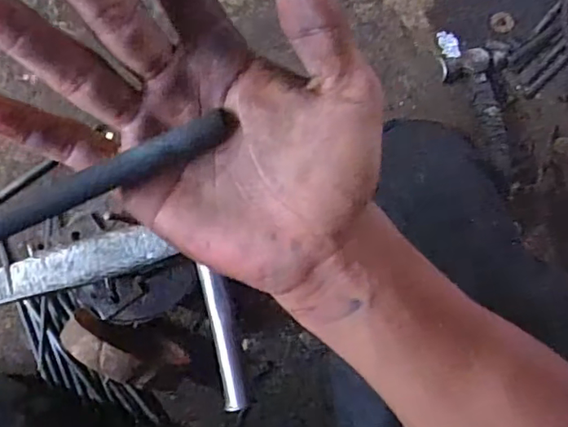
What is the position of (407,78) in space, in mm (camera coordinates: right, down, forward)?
(219, -241, 965)

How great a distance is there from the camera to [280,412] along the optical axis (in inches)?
35.13

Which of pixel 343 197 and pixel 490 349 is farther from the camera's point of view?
pixel 490 349

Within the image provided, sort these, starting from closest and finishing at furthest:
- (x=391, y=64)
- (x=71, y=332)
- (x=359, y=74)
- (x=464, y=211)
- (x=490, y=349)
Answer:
(x=359, y=74), (x=490, y=349), (x=71, y=332), (x=464, y=211), (x=391, y=64)

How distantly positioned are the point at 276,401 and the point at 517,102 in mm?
650

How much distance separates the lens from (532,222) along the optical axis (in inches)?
36.28

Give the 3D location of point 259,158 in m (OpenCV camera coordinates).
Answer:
(-0.010, -0.022, 0.212)

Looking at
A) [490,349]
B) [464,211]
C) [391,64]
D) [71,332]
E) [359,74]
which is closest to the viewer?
[359,74]

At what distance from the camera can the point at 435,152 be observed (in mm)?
920

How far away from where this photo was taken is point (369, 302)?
24.1 cm

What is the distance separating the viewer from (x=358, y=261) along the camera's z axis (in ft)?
0.768

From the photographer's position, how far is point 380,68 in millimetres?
990

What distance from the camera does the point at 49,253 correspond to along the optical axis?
1.881 feet

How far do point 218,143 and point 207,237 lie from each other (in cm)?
3.8

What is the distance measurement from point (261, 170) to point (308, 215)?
2.5 cm

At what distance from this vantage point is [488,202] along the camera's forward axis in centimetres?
84.9

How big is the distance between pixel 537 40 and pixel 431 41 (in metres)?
0.182

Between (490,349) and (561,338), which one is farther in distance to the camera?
(561,338)

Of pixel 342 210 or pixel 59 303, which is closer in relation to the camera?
pixel 342 210

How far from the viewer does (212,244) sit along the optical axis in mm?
217

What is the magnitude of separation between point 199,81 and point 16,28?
0.215ft

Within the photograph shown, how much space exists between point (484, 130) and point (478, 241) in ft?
0.583

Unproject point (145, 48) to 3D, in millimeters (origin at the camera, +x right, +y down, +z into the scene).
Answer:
(-50, -59, 192)
